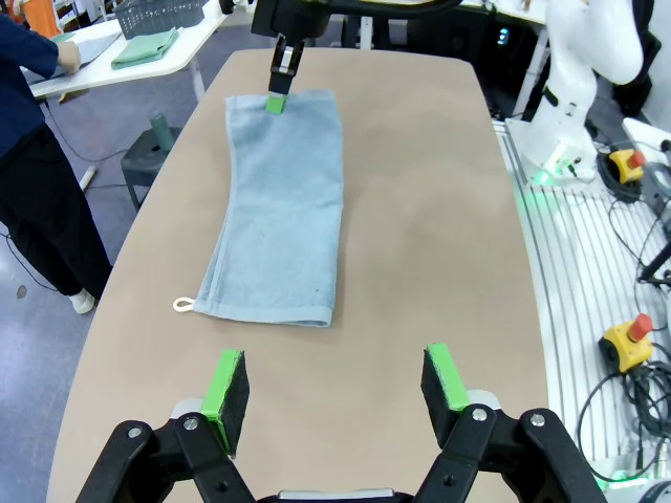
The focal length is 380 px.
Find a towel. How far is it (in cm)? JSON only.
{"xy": [281, 200], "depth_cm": 55.5}
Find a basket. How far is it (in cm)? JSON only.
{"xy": [158, 14], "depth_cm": 94.3}
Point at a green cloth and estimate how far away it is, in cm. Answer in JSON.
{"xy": [145, 47], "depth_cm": 88.6}
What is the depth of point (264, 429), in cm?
38.2
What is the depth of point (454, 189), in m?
0.57
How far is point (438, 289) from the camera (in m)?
0.47
